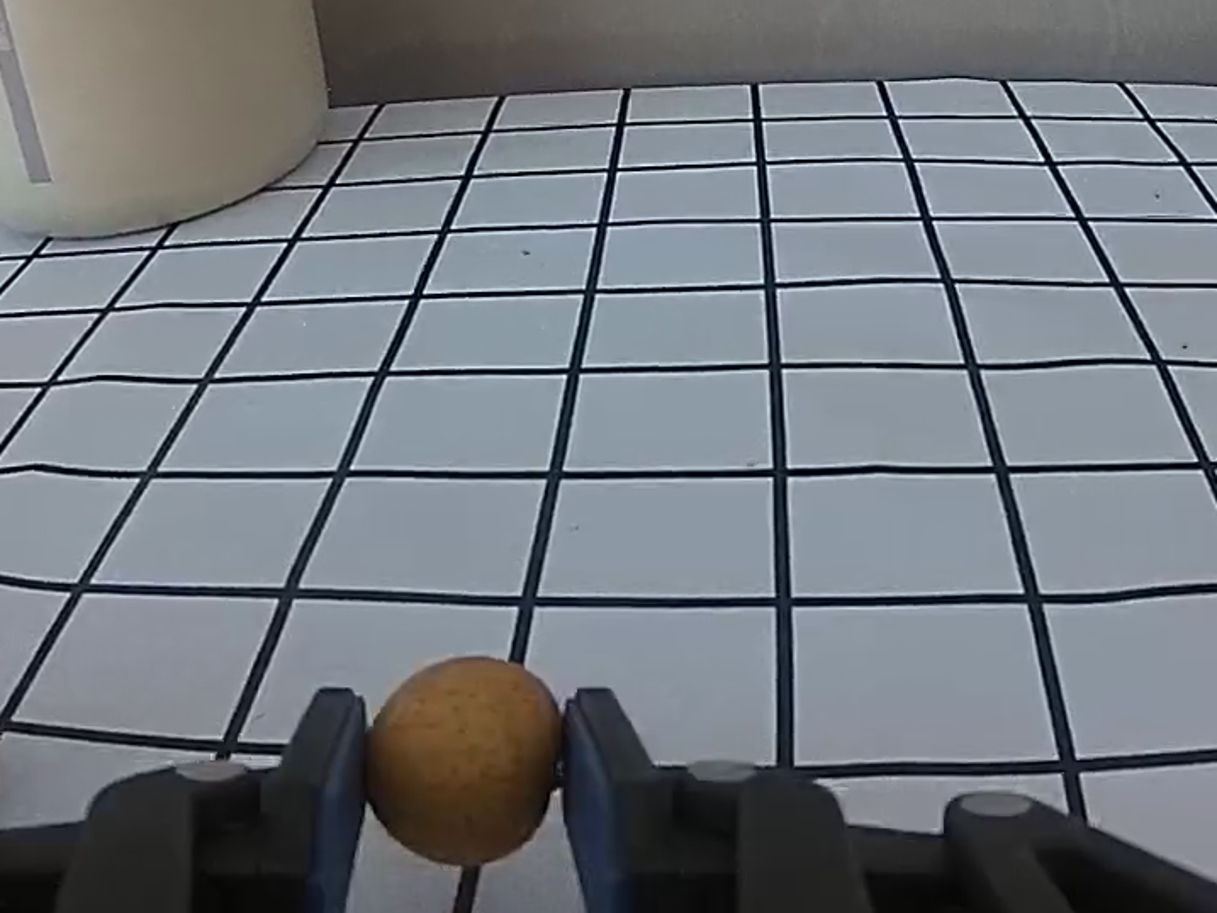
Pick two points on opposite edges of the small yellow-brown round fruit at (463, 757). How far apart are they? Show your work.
Real size ≈ 2.3 cm
Opposite edges: (463, 657), (463, 864)
Apparent size = 864 − 657 = 207 px
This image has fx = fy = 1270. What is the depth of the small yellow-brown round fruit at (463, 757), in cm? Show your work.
Distance = focal length × real size ÷ apparent size = 1270 × 2.3 ÷ 207 = 14.1 cm
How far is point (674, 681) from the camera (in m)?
0.214
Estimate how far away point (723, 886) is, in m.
0.094
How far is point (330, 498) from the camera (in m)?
0.273
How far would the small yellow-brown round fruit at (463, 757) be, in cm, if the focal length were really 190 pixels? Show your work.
Distance = focal length × real size ÷ apparent size = 190 × 2.3 ÷ 207 = 2.1 cm
